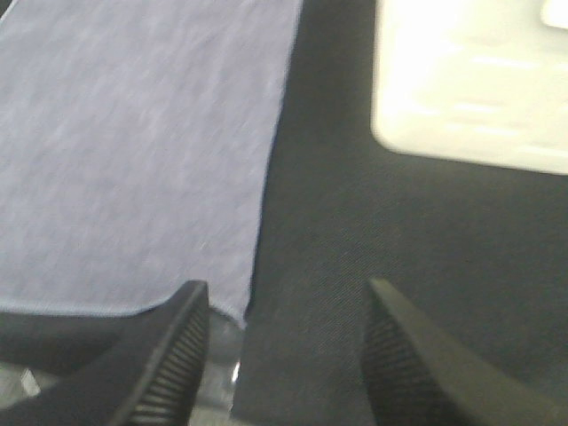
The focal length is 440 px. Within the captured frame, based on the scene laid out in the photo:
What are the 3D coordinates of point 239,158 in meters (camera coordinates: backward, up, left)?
(-0.426, 0.038, 0.043)

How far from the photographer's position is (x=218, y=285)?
0.358 metres

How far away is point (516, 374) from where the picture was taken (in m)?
0.340

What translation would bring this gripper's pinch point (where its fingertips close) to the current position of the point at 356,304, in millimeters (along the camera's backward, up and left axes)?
(-239, -56, -58)

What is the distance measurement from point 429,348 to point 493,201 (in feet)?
1.244

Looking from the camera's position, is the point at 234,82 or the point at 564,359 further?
the point at 234,82

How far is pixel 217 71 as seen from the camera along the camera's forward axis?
19.00 inches

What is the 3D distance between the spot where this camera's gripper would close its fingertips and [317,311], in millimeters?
243

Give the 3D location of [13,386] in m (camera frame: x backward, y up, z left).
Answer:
(-0.319, -0.135, 0.193)

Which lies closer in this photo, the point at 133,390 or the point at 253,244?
the point at 133,390

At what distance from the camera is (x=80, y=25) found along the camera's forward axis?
0.503 meters

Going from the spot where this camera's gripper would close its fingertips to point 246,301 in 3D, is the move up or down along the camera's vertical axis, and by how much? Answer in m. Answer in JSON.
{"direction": "down", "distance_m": 0.051}

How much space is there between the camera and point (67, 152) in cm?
41.5

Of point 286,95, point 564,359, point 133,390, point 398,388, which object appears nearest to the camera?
point 133,390

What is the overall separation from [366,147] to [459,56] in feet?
0.432

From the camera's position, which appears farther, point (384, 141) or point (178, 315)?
point (384, 141)

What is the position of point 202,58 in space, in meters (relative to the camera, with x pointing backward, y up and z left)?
(-0.491, 0.154, 0.090)

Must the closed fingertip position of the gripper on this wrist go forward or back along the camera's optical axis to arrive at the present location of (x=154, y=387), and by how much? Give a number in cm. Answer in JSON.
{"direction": "back", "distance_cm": 4.6}

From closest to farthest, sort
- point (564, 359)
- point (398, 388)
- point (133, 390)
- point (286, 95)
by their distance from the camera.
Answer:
point (133, 390) < point (398, 388) < point (564, 359) < point (286, 95)

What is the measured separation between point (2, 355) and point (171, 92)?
0.277 m

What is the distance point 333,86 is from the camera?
482mm

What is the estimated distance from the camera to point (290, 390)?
323 mm

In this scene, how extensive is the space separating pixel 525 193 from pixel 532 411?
1.360ft

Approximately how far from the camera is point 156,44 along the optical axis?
1.631 ft

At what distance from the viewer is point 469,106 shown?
14.76 inches

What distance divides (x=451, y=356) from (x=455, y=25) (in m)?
0.290

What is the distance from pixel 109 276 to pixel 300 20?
362 millimetres
